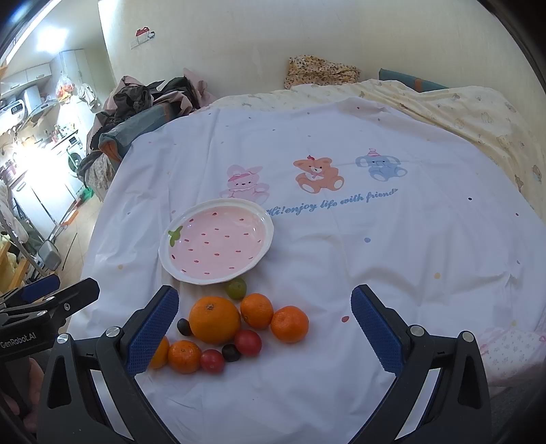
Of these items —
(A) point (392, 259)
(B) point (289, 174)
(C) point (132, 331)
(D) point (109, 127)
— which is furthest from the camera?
(D) point (109, 127)

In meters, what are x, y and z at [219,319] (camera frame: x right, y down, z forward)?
(-0.052, 0.105, 0.220)

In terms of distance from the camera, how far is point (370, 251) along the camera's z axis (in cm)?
28.6

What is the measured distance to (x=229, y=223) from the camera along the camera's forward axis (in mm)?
394

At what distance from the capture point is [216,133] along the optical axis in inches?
25.52

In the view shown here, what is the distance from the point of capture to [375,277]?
0.257 m

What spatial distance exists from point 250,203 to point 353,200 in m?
0.196

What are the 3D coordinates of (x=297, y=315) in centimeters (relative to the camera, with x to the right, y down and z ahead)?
(3.6, 9.8, 21.6)

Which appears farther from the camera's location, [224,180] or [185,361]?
[224,180]

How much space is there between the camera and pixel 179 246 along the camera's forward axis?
354 millimetres

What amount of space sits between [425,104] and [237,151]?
2.622 ft

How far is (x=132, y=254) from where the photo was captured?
0.330m

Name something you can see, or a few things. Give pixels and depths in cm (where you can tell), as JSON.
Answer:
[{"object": "yellow blanket", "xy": [478, 116]}, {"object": "empty pink strawberry-pattern plate", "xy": [266, 219], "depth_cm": 36.0}]

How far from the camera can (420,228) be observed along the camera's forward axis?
28.6cm

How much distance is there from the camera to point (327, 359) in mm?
190

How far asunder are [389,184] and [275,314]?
0.347 m

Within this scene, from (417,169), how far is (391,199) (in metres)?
0.153

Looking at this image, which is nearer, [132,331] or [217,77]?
[132,331]
